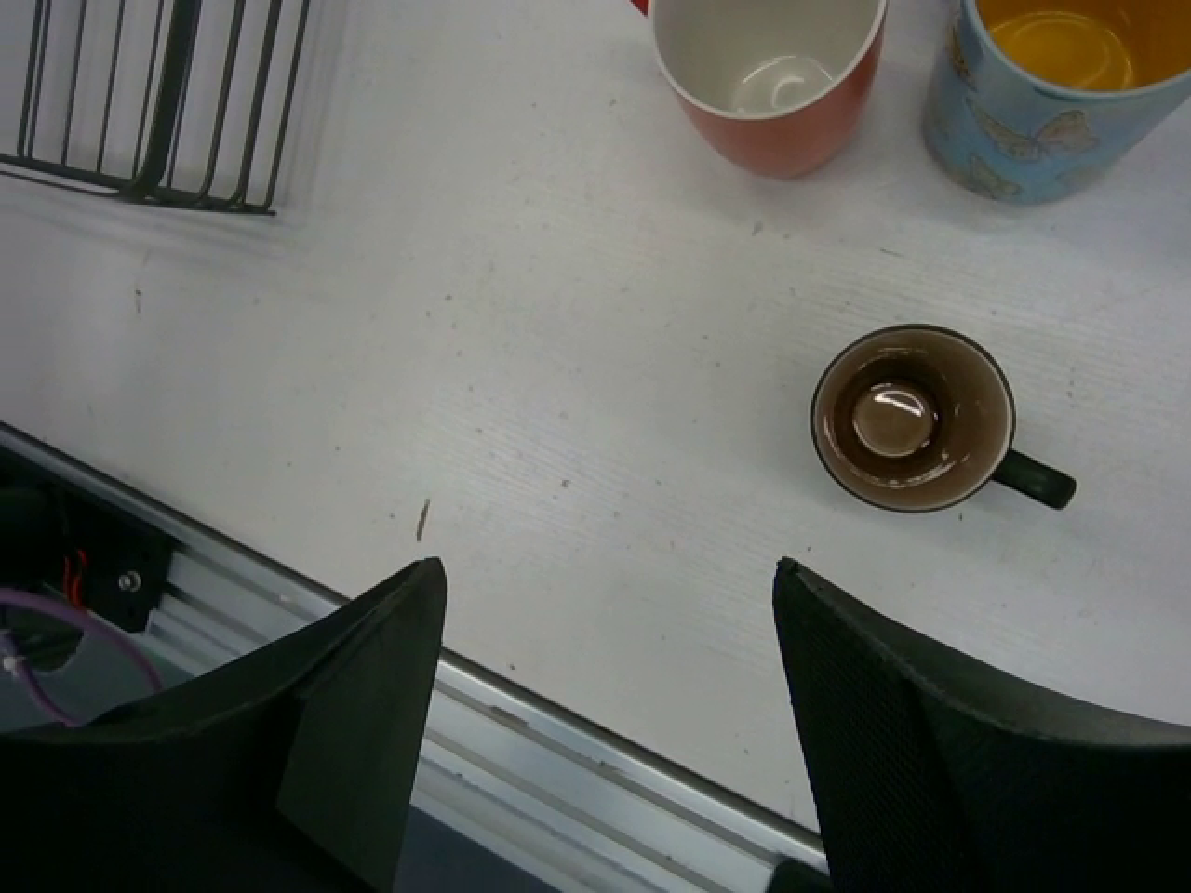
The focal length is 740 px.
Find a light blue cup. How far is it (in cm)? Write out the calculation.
Position in the image: (1018, 138)
Edges: (930, 82), (1131, 146)
Apparent span = √((1131 − 930)² + (146 − 82)²) = 211 px
Physical span ≈ 7.4 cm
Depth = focal length × physical span / apparent span = 740 × 7.4 / 211 = 26.0 cm
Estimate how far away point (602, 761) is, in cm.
38.6
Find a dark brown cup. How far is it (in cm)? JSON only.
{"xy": [912, 408], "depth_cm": 32.8}
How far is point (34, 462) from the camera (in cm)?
50.6
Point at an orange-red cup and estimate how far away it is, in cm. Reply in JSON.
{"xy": [771, 75], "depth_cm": 34.6}
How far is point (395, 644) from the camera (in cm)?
11.3
